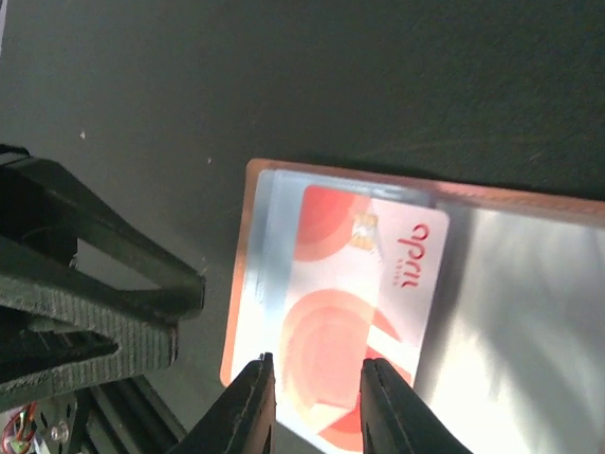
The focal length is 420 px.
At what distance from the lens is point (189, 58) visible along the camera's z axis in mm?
224

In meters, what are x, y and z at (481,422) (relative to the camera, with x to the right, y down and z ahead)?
(0.050, 0.055, 0.114)

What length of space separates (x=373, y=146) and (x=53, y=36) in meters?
0.344

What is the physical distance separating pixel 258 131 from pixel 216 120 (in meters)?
0.033

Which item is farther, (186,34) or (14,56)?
(14,56)

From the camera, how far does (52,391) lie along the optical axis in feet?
0.394

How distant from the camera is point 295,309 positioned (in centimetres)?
15.5

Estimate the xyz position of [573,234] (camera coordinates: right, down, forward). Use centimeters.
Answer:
(6.8, 0.2, 10.3)

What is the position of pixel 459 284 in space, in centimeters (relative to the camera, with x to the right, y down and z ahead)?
(4.6, 1.7, 11.9)

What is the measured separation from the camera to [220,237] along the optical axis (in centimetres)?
20.2

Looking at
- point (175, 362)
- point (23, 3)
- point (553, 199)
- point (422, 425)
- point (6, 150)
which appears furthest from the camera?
point (23, 3)

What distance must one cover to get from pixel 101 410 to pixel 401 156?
0.270 m

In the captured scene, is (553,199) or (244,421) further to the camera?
(553,199)

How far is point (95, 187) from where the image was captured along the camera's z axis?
294 mm

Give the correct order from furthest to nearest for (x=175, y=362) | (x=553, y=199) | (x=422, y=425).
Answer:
(x=175, y=362), (x=553, y=199), (x=422, y=425)

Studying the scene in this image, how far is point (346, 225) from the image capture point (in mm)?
140

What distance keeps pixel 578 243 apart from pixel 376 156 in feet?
0.227

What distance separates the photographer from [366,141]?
150mm

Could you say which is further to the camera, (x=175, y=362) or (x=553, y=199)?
(x=175, y=362)

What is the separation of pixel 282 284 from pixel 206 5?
0.153 meters

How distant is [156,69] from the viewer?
9.66 inches

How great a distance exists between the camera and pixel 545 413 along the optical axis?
10.4 cm

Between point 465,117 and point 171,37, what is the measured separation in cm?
18.0
